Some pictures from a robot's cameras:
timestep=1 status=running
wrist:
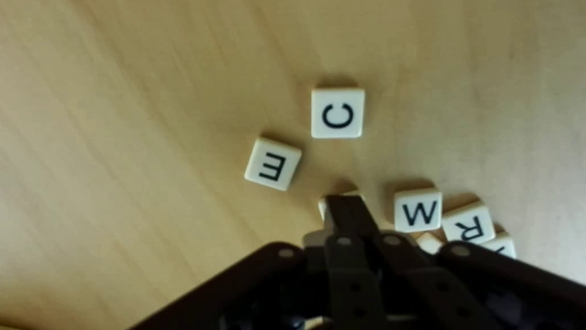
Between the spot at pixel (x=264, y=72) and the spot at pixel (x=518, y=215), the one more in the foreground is the spot at pixel (x=264, y=72).
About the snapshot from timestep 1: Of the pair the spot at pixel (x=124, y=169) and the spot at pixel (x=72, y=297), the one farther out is the spot at pixel (x=72, y=297).
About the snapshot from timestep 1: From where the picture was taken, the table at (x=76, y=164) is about 17 cm away.
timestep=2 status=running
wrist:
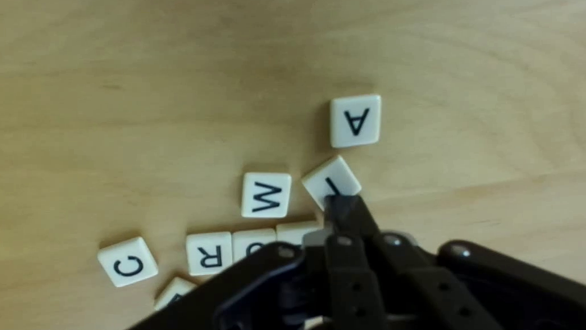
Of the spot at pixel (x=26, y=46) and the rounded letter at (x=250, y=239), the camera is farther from the rounded letter at (x=250, y=239).
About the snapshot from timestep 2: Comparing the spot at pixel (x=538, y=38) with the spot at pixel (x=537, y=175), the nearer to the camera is the spot at pixel (x=538, y=38).
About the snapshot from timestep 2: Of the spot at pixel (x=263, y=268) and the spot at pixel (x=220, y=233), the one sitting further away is the spot at pixel (x=220, y=233).
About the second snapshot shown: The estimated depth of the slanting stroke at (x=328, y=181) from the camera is 17 cm.
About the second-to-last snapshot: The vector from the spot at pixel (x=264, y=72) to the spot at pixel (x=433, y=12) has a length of 6 cm.
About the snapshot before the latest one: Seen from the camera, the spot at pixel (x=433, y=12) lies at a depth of 14 cm.
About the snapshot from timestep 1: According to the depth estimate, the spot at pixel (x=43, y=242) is 18 cm from the camera.
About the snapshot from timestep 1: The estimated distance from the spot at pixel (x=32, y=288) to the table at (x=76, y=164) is 8 cm.
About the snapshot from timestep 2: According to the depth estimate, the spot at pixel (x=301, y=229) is 17 cm from the camera.
